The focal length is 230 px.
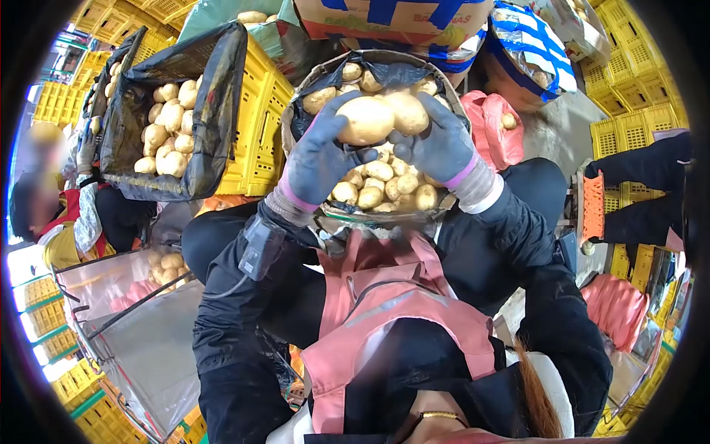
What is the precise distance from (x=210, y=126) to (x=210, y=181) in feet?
0.373

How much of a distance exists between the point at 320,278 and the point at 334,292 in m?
0.043

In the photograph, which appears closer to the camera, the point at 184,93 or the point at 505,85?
the point at 184,93

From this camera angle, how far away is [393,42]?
0.446 meters

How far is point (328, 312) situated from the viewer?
41.8 cm

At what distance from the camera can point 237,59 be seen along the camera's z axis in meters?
0.354

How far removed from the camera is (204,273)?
29.6 centimetres

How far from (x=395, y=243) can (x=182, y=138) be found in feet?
2.481

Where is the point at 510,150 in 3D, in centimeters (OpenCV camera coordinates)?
(52.9, -23.1, 61.9)

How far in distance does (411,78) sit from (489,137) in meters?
0.270

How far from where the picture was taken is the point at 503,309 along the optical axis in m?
0.847

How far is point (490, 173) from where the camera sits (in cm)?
26.1

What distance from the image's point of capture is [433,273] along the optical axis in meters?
0.469

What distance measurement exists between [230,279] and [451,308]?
0.320 meters

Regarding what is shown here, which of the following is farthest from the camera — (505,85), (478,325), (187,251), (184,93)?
(505,85)

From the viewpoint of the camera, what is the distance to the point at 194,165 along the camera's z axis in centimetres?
34.7

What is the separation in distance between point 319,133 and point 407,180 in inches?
14.99

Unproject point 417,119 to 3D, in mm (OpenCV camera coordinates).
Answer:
(76, -122, 257)

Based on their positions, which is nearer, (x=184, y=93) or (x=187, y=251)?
(x=187, y=251)

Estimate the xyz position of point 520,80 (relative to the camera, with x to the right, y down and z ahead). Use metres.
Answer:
(0.517, -0.430, 0.469)

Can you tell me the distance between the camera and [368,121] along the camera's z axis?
237 mm

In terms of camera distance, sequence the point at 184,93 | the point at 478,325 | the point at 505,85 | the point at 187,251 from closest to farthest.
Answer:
the point at 478,325, the point at 187,251, the point at 184,93, the point at 505,85
